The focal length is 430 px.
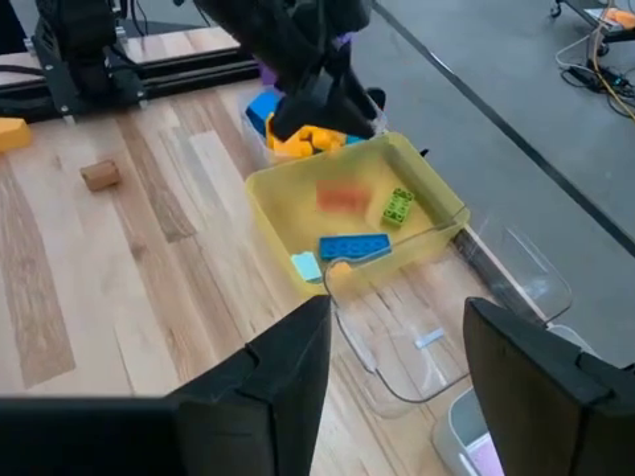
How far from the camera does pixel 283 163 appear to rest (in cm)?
59.6

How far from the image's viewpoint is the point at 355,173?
666mm

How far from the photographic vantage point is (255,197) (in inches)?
23.02

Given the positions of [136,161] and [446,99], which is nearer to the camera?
[136,161]

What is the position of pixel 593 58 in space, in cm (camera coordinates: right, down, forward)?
(177.5, -115.8, 259.0)

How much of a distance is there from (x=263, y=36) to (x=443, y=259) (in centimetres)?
38.0

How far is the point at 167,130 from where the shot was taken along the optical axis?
0.703 metres

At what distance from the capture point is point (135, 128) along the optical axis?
0.698m

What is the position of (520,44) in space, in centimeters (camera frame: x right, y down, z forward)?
(136.2, -130.3, 275.1)

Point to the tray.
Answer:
(275, 229)

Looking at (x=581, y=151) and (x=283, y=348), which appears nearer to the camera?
(x=283, y=348)

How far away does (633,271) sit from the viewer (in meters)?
1.695

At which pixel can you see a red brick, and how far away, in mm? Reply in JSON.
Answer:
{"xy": [343, 197], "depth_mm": 651}

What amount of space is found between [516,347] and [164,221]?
1.895ft

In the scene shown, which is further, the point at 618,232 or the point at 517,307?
the point at 618,232

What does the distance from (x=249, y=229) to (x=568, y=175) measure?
1982mm

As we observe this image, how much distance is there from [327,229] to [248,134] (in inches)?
8.87

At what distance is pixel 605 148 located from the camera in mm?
2179

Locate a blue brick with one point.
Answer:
[356,247]

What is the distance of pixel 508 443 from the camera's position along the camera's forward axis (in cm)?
7.8
